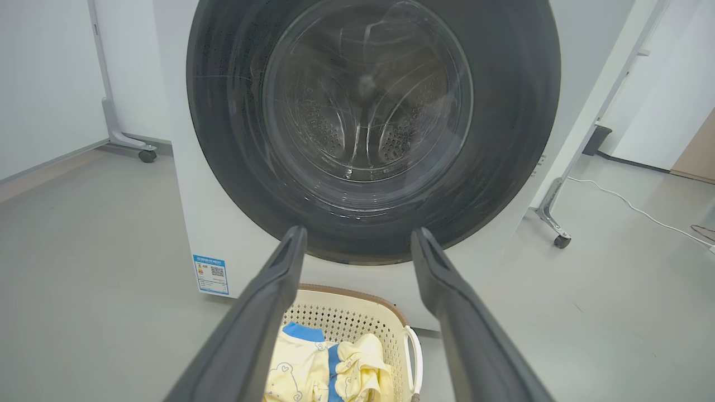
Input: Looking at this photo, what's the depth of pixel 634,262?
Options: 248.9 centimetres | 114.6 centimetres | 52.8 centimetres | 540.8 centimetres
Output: 114.6 centimetres
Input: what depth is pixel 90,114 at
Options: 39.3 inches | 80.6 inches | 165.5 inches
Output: 39.3 inches
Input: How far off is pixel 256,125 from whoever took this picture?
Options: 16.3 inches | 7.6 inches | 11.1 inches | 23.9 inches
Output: 16.3 inches
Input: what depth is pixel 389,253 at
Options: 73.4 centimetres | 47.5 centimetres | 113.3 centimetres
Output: 47.5 centimetres
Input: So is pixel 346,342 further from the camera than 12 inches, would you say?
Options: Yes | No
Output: Yes
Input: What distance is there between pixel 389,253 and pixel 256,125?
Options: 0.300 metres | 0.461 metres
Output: 0.300 metres
